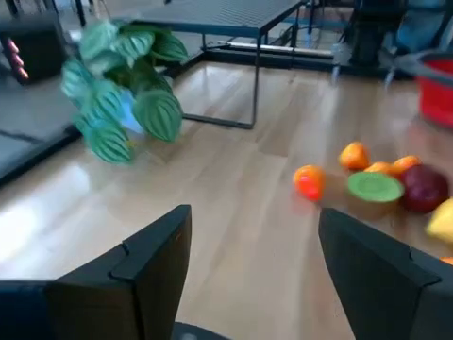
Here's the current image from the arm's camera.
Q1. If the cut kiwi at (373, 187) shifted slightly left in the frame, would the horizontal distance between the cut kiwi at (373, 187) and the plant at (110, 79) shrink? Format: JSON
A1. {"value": "yes"}

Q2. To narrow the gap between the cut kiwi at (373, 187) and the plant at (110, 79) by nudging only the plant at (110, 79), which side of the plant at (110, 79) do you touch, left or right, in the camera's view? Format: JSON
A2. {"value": "left"}

